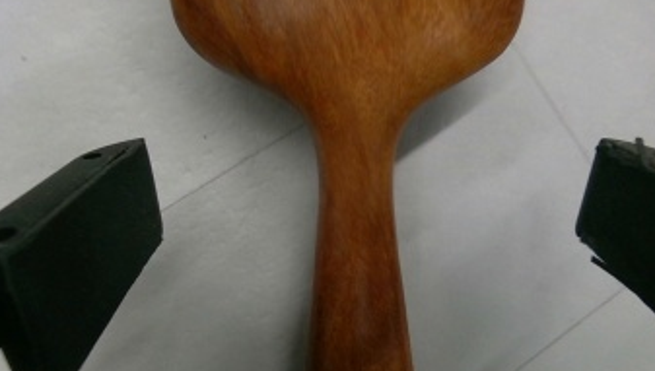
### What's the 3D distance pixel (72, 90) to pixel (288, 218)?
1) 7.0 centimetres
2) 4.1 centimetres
1

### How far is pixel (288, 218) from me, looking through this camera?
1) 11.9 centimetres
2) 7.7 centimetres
1

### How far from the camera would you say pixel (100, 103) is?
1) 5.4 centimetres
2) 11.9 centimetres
2

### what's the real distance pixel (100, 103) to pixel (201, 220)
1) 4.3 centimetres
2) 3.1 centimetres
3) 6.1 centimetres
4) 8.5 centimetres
1

